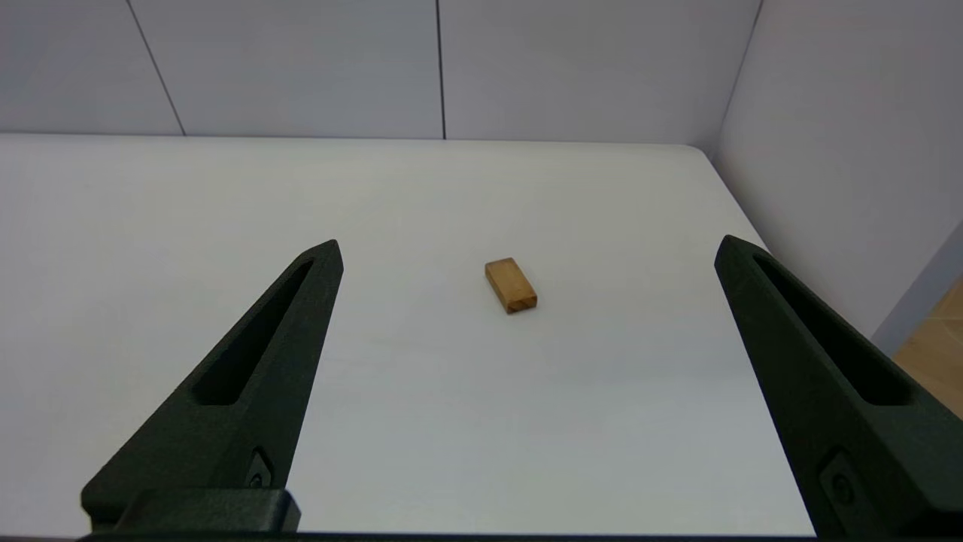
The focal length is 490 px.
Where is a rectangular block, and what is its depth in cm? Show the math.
Pixel: (511, 284)
Opposite edges: (497, 260), (524, 310)
Size in the image = √((524 - 497)² + (310 - 260)²) = 57 px
True size ≈ 5.5 cm
Depth = focal length · true size / size in the image = 490 · 5.5 / 57 = 47.3 cm
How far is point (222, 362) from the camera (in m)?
0.09
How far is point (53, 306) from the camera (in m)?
0.45
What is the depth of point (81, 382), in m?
0.38
